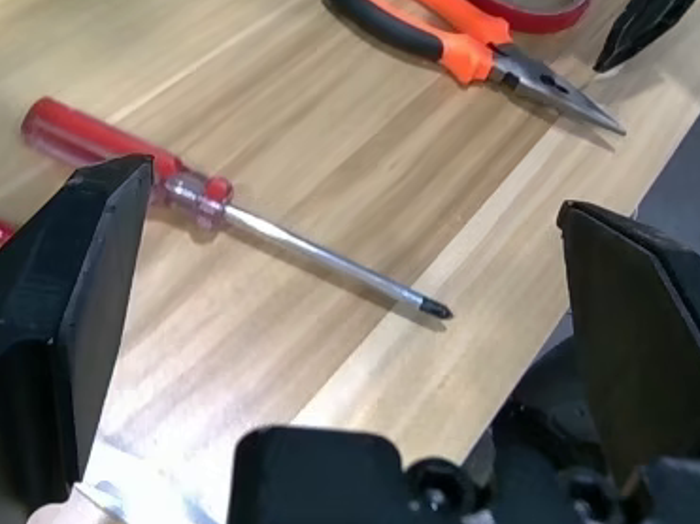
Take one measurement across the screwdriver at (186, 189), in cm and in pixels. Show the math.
Real size ≈ 18.6 cm
Edges: (26, 115), (452, 313)
Size in the image = sqrt((452 - 26)^2 + (313 - 115)^2) = 470 px
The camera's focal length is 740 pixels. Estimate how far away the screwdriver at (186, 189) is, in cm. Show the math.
Depth = focal length * real size / size in the image = 740 * 18.6 / 470 = 29.3 cm
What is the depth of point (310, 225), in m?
0.309
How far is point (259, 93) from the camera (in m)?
0.347
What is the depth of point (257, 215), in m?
0.302
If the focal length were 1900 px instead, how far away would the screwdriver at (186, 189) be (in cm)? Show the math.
Depth = focal length * real size / size in the image = 1900 * 18.6 / 470 = 75.2 cm
